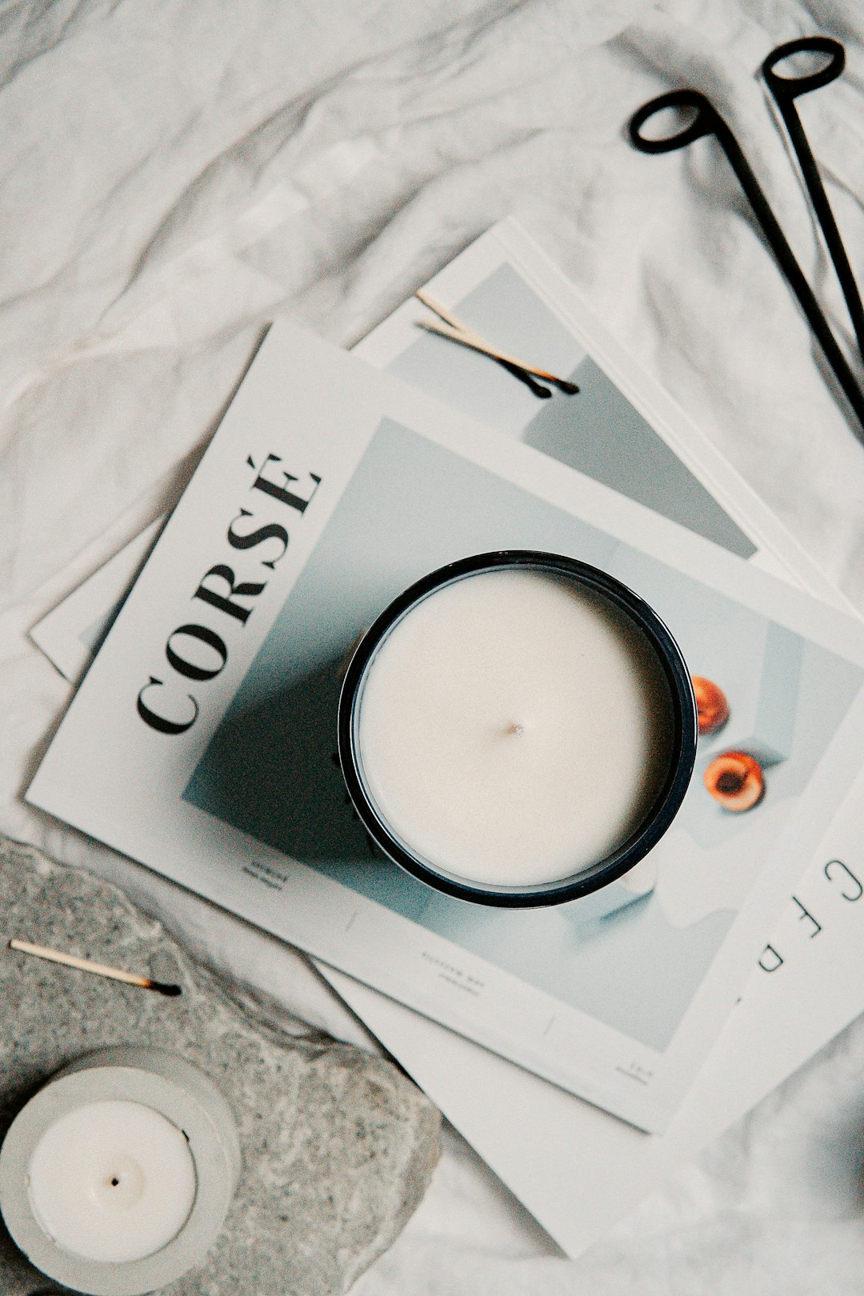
| object length the burnt matchstick at pixel (95, 968) | 50 mm |
| the burnt matchstick at pixel (95, 968) z-depth | 387 mm |
| width of the black metal candle tin | 79 mm |
